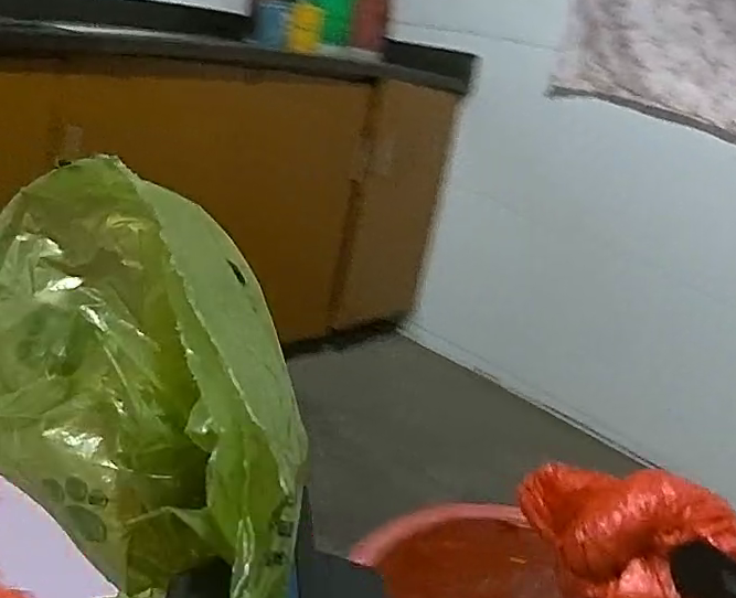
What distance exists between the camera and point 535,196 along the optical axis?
1.76 meters

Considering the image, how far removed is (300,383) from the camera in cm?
165.7

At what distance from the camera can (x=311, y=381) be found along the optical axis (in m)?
1.68

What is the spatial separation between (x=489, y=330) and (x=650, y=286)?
498mm

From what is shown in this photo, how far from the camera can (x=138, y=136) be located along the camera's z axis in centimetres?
118.7

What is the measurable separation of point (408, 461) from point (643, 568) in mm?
1257

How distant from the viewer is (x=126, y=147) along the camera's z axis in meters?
1.18

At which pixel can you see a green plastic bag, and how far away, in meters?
(114,395), 0.098 meters

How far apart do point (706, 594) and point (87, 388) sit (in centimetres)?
19.3

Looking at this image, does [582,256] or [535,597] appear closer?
[535,597]

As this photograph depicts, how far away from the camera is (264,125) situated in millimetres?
1395

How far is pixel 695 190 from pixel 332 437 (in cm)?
102.5

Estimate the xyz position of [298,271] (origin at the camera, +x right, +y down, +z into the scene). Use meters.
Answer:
(-0.167, -0.066, 1.637)

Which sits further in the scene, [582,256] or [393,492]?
[582,256]

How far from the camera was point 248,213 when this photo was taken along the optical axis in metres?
1.46

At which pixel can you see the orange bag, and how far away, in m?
(621, 538), 0.206 m

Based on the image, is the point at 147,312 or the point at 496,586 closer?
the point at 147,312

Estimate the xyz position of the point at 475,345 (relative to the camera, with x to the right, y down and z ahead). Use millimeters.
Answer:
(310, 132, 1945)

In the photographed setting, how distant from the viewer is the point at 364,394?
168.0cm
